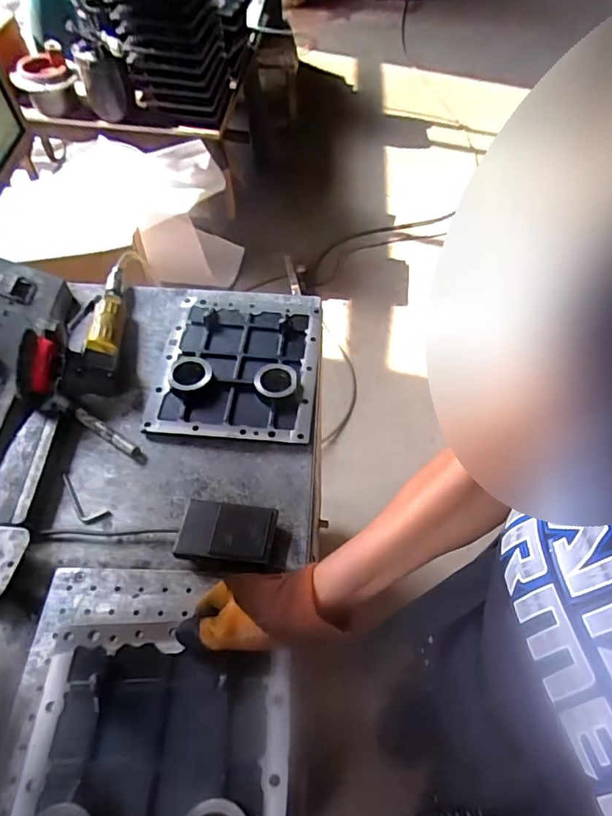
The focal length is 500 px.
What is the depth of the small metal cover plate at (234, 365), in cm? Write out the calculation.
Edge pixels: (149, 393), (318, 393)
Actual size ≈ 23.2 cm
Size in pixels = 318 − 149 = 169 px
Distance from the camera = focal length × actual size / size in pixels = 500 × 23.2 / 169 = 68.6 cm
